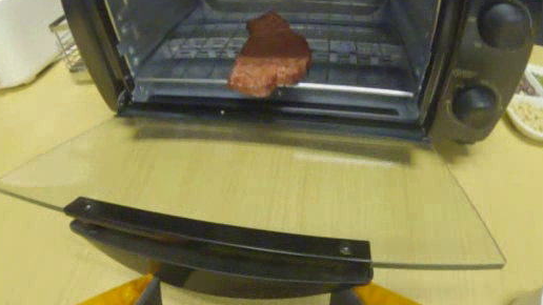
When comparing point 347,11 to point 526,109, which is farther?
point 347,11

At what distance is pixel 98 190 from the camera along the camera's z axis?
0.855 ft

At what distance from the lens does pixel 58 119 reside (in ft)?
1.148

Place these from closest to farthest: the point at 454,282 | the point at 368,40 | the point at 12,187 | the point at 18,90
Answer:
the point at 454,282, the point at 12,187, the point at 368,40, the point at 18,90

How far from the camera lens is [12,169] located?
0.954ft

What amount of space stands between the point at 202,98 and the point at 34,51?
35.0 centimetres

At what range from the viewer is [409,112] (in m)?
0.253

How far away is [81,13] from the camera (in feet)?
0.712

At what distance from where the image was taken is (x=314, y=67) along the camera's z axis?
1.004 ft

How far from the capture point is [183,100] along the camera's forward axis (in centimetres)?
28.6

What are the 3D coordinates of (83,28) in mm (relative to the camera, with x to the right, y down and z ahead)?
(-152, -117, 229)

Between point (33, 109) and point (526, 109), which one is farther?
point (33, 109)

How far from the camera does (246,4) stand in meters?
0.417

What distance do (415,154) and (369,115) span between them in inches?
2.32

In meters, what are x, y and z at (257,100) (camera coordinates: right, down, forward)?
(-0.011, -0.049, 0.276)

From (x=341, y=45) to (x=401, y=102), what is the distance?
116mm

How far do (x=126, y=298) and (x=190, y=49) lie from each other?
0.956 ft

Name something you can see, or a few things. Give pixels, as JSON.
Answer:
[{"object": "wire rack", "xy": [355, 56]}, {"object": "door handle", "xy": [217, 245]}]
